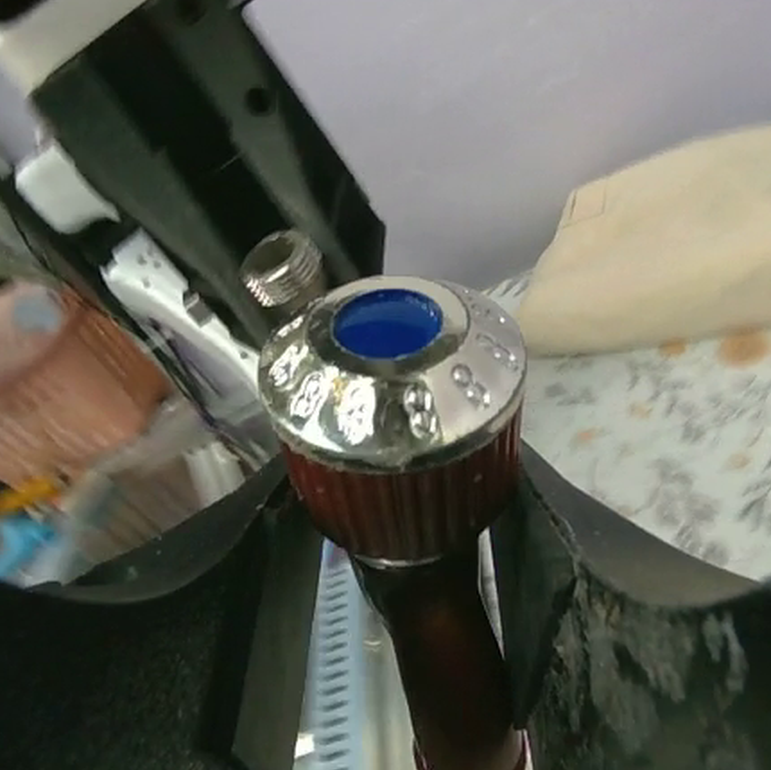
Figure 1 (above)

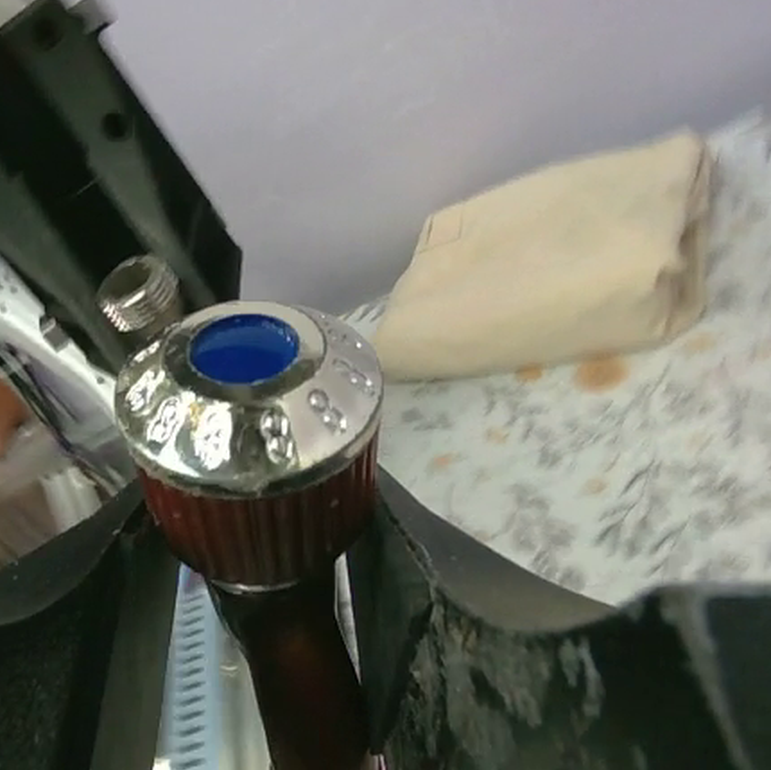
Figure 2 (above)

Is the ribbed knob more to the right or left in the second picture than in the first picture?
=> left
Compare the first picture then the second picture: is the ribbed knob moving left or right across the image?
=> left
